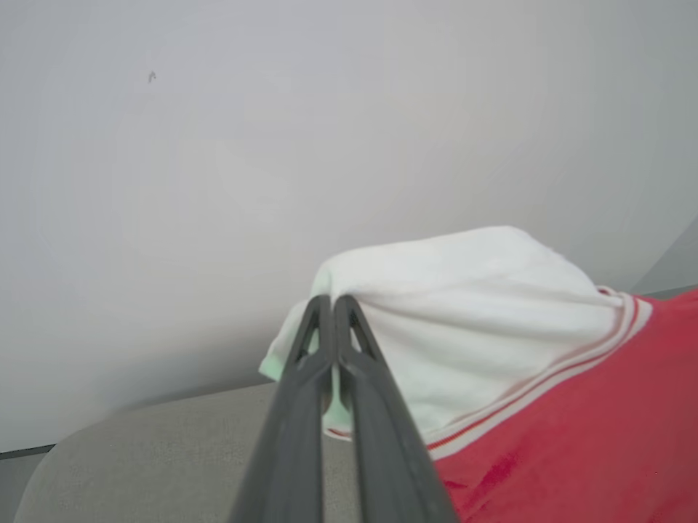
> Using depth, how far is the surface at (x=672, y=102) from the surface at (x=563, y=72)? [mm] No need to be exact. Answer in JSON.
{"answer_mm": 138}
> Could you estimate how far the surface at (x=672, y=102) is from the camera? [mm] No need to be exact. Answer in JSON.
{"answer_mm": 346}
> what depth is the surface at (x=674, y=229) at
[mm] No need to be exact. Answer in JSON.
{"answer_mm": 503}
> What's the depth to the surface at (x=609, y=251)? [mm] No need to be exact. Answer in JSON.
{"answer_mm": 519}
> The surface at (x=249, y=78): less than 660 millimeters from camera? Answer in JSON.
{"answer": true}
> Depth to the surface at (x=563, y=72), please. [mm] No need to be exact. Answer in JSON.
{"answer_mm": 309}
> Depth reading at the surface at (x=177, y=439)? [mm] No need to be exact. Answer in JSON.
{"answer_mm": 401}
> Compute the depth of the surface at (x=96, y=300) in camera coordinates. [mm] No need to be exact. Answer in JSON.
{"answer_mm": 426}
